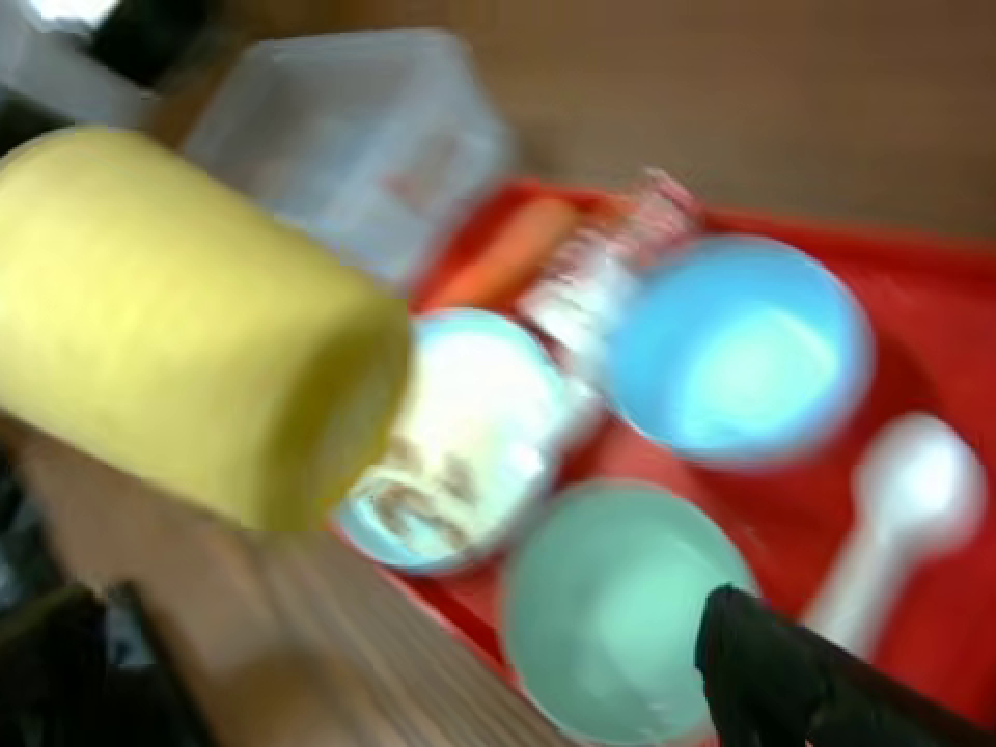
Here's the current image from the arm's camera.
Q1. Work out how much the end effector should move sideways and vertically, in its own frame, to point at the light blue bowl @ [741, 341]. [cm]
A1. Move the gripper 18.9cm to the right and 6.9cm down.

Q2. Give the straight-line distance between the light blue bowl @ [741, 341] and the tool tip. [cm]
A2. Distance is 34.2cm.

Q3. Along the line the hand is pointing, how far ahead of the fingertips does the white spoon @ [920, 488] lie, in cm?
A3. Roughly 17.4cm.

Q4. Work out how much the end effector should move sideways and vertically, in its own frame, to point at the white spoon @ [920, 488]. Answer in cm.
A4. The alignment correction needed for the white spoon @ [920, 488] in the tool frame is 22.6cm to the right and 9.6cm down.

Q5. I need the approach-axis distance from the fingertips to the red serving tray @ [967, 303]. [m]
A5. About 0.234m, forward only.

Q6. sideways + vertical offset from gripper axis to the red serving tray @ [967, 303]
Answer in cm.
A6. It's 27.1cm to the right and 3.2cm down.

